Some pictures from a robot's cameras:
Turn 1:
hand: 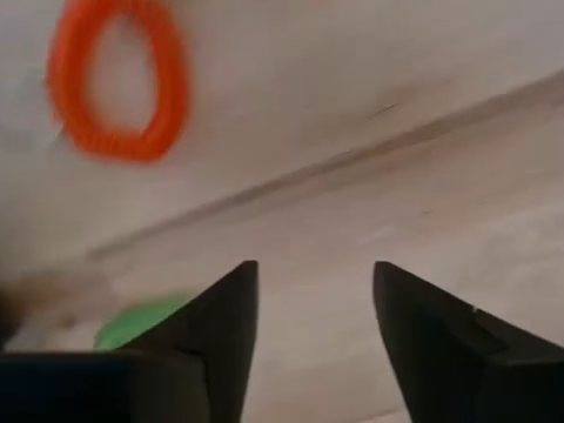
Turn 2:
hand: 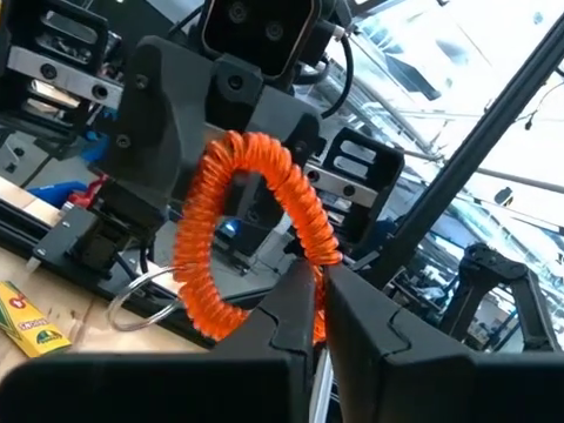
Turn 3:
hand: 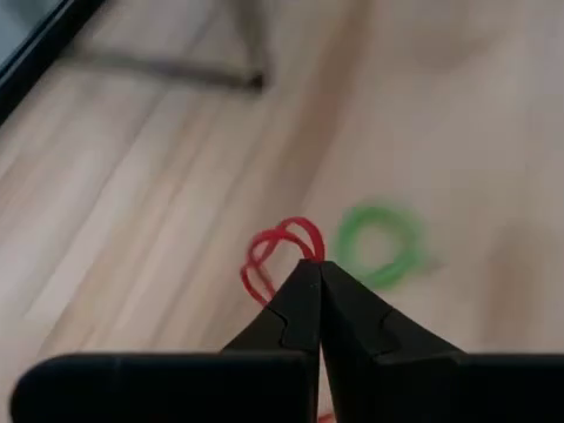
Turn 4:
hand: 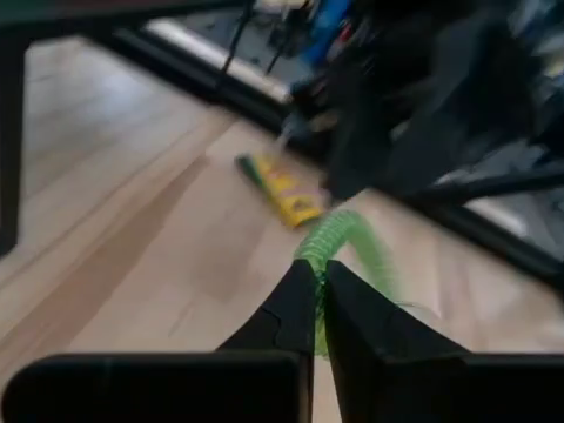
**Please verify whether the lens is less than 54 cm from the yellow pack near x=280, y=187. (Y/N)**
Y

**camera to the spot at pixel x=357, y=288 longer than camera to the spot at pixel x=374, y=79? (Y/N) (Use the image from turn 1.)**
Y

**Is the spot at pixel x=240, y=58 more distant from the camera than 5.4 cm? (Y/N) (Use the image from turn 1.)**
Y

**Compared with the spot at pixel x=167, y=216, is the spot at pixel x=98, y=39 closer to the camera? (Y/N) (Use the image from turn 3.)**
N

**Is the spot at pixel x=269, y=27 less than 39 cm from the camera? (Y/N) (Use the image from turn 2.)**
Y

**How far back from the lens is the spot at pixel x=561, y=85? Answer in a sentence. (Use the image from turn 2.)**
The depth of the spot at pixel x=561, y=85 is 296.7 cm.

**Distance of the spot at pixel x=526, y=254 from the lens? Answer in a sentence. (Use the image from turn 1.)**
The photo places the spot at pixel x=526, y=254 at a depth of 15.1 cm.

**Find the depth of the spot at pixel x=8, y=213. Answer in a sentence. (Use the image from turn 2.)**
The camera is separated from the spot at pixel x=8, y=213 by 48.0 cm.

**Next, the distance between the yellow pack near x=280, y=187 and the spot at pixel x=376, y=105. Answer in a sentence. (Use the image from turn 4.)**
The actual distance between the yellow pack near x=280, y=187 and the spot at pixel x=376, y=105 is close to 18.4 cm.

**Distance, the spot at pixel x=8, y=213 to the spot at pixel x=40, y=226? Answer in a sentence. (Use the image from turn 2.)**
From the spot at pixel x=8, y=213 to the spot at pixel x=40, y=226 it is 3.8 cm.

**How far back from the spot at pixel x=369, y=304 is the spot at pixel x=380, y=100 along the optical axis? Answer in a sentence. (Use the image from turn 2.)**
The additional distance from the camera to the spot at pixel x=380, y=100, beyond the spot at pixel x=369, y=304, is 409.5 cm.

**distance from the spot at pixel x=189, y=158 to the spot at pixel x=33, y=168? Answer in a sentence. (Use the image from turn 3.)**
The spot at pixel x=189, y=158 and the spot at pixel x=33, y=168 sit about 12.8 cm from each other.

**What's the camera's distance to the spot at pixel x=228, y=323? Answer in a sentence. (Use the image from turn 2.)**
As far as I can tell, the spot at pixel x=228, y=323 is 10.2 cm from the camera.

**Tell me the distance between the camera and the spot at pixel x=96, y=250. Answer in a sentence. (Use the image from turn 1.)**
Measured from the camera, the spot at pixel x=96, y=250 is 15.7 cm away.

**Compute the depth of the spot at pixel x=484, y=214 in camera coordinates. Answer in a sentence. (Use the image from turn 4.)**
From the lens, the spot at pixel x=484, y=214 is about 53.8 cm away.

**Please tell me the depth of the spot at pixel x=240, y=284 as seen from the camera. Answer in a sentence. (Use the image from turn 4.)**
The camera sees the spot at pixel x=240, y=284 at a depth of 27.8 cm.

